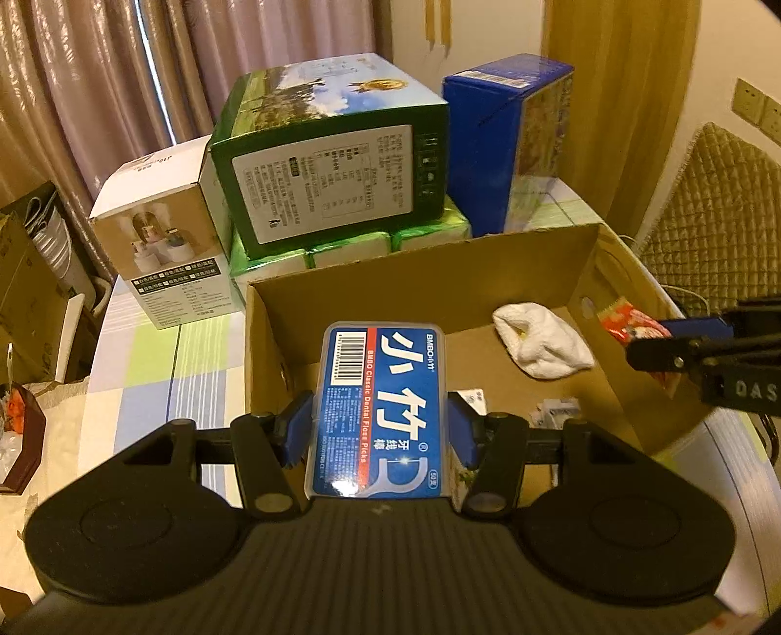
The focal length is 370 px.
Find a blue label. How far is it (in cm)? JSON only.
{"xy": [378, 428], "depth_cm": 13.2}
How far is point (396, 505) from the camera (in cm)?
6.0
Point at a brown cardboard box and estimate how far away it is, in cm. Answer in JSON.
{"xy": [454, 285], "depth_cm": 32.7}
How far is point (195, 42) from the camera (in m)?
0.840
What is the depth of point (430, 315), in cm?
35.4
